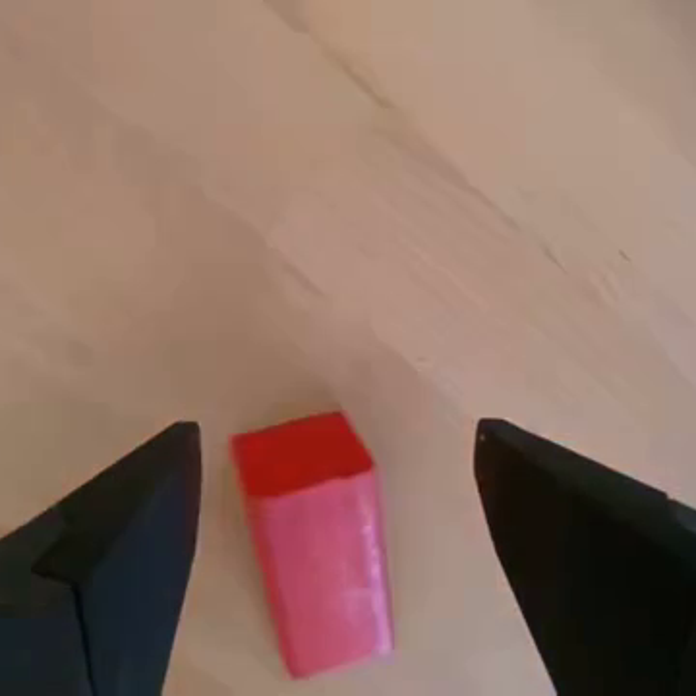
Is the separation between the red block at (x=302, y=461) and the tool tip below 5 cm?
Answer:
yep
